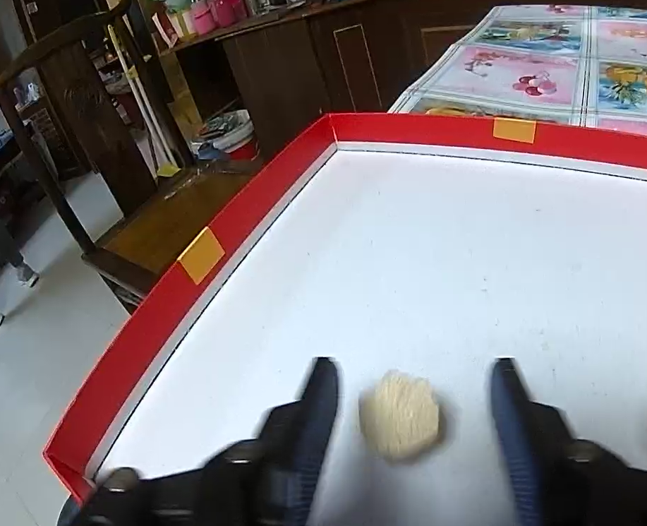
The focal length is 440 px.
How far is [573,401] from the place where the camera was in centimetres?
12.0

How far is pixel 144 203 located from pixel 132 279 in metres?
0.29

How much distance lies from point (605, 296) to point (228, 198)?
2.714ft

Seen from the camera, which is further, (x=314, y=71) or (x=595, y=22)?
(x=314, y=71)

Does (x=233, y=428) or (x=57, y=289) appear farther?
(x=57, y=289)

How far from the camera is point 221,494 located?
69 millimetres

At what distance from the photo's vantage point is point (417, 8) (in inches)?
45.51

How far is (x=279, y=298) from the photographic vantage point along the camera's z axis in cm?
19.8

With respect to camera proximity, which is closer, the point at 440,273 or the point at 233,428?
the point at 233,428

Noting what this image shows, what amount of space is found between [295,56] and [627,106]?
1.27 meters

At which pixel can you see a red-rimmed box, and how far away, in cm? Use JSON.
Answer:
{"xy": [349, 126], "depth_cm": 27.2}

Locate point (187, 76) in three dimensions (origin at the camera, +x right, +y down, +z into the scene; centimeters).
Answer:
(-64.8, -81.9, 177.9)

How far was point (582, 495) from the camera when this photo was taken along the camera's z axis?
0.06 meters

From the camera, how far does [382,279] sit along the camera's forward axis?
0.19 metres

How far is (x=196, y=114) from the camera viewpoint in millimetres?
1887

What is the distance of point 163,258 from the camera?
80.1 cm

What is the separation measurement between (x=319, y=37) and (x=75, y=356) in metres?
1.43

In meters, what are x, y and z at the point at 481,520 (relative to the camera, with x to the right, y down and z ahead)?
(0.042, 0.076, 0.104)
